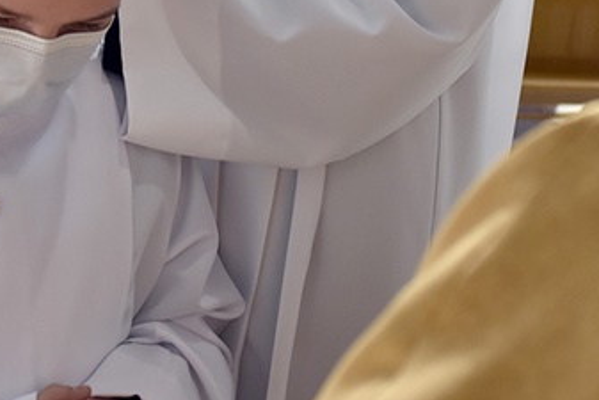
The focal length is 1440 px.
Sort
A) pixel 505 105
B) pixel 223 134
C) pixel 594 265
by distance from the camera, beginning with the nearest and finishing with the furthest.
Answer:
pixel 594 265, pixel 223 134, pixel 505 105

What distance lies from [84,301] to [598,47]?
5.57 meters

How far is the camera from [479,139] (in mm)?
2304

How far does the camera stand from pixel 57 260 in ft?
6.20

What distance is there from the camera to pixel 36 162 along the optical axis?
1.90 meters

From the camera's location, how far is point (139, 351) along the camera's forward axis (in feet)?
6.32

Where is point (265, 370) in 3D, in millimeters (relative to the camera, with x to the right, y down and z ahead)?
(-50, 253, 2159)

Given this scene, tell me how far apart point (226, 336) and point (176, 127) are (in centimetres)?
38

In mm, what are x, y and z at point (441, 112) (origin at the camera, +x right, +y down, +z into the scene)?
(220, -135, 2231)

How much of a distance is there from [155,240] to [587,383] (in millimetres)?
1361

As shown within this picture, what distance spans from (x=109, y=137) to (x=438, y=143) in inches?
21.1

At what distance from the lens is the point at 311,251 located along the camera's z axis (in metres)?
2.15

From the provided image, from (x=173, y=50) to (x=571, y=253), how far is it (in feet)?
4.17

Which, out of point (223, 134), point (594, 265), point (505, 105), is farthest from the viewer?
point (505, 105)

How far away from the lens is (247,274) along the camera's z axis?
214 cm

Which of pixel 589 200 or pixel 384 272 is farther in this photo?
pixel 384 272

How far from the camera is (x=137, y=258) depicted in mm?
1993

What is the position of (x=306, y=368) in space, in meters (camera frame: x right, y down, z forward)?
(0.01, 0.25, 2.19)

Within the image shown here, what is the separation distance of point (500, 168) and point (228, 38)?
1225mm

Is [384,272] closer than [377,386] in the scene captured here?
No

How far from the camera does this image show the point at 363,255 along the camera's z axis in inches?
85.6

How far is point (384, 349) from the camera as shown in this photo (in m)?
0.77

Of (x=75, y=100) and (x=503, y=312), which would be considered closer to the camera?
(x=503, y=312)
